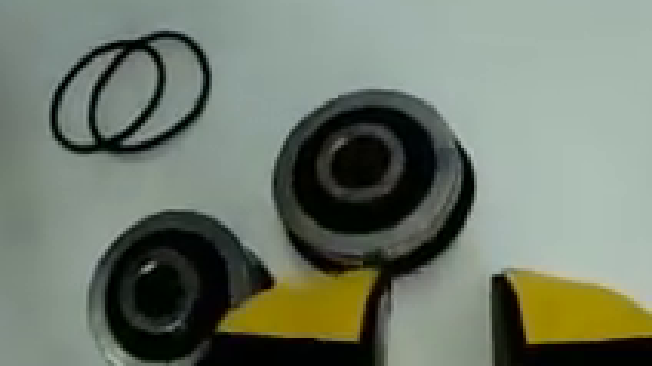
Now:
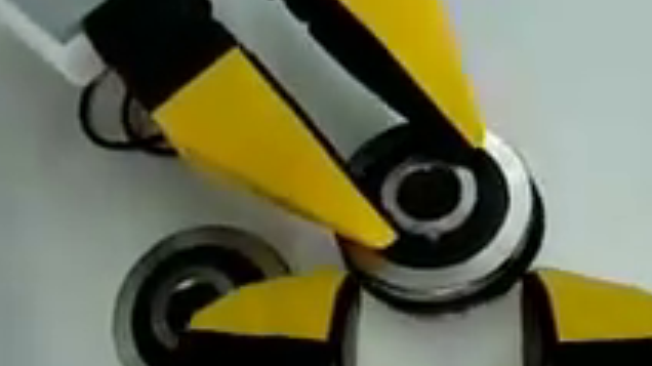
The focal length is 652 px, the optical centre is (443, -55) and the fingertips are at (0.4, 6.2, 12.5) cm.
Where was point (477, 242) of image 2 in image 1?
[405, 207]
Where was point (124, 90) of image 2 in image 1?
[89, 94]
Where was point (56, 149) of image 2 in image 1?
[31, 155]
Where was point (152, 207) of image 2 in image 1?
[119, 202]
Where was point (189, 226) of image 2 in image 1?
[151, 214]
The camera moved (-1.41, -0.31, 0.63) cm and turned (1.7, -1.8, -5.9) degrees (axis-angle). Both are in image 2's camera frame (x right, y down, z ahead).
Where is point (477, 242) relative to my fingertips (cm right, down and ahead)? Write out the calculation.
Same point in image 1: (405, 207)
Lens distortion: too large to triangulate
Estimated depth: about 11.7 cm
Right of the camera: about 0.7 cm
Down from the camera: about 5.7 cm
Offset = (right, down, depth) - fingertips = (0.7, 5.7, 11.7) - (0.4, 6.2, 12.5) = (0.3, -0.5, -0.8) cm
Between the fingers? yes
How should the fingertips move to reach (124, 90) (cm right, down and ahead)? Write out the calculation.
Same point in image 1: (89, 94)
Lens distortion: too large to triangulate
Estimated depth: about 17.6 cm
Right of the camera: about -9.6 cm
Down from the camera: about 4.4 cm
Offset = (right, down, depth) - fingertips = (-9.6, 4.4, 17.6) - (0.4, 6.2, 12.5) = (-10.0, -1.8, 5.1) cm
Between the fingers? no
